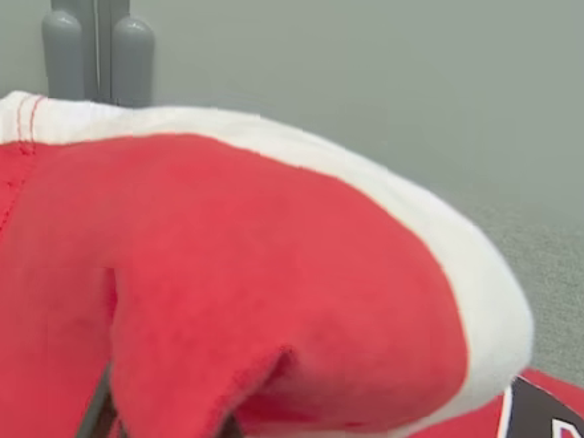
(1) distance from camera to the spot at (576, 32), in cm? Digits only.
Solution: 59.9
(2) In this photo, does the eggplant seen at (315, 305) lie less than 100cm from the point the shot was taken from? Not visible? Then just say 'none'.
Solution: none
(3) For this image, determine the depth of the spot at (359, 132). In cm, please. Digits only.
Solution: 68.3
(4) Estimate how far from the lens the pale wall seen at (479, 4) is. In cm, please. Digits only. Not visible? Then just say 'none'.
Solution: 58.6
